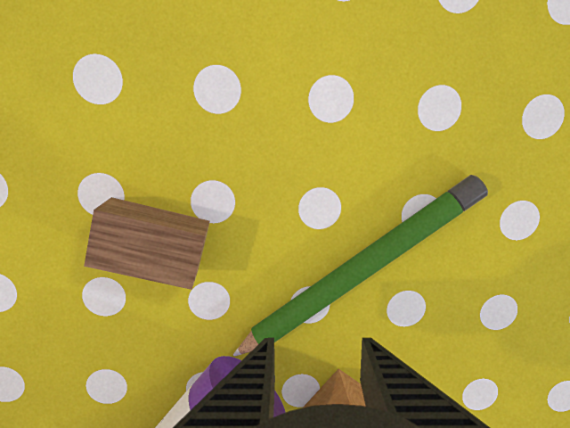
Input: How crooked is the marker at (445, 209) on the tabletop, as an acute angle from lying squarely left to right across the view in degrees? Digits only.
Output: 36
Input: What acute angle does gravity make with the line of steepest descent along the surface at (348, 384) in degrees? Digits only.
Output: 0
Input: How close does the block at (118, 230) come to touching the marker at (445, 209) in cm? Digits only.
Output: 4
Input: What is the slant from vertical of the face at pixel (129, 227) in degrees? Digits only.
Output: 90
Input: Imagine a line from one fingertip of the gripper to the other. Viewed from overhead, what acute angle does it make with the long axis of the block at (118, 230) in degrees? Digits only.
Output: 16
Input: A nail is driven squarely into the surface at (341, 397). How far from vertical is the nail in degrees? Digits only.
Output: 90
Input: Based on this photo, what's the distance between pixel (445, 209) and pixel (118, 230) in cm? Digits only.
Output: 14
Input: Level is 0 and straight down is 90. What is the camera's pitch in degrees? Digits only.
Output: 74
